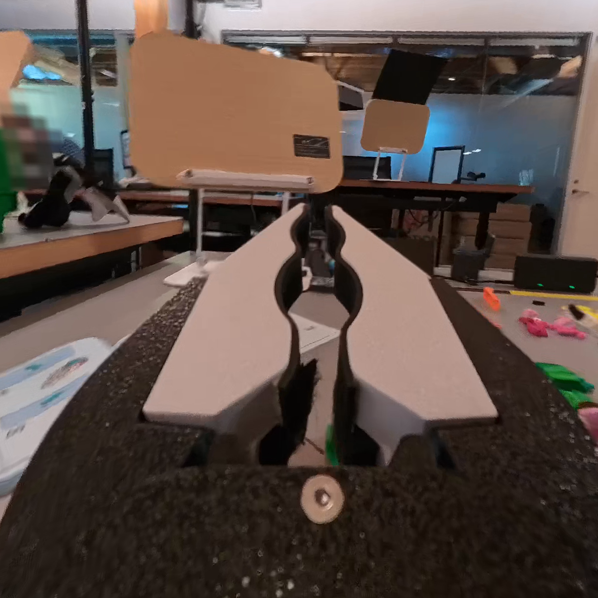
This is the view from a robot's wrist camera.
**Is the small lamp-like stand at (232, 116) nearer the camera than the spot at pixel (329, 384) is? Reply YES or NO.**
NO

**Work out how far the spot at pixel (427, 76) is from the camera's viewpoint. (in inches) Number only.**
58.2

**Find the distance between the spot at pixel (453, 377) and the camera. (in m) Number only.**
0.072

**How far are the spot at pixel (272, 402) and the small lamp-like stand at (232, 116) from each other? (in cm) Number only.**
57.6

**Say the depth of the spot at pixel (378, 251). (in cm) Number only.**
10.4

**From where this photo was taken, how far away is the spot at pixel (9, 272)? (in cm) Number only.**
41.3

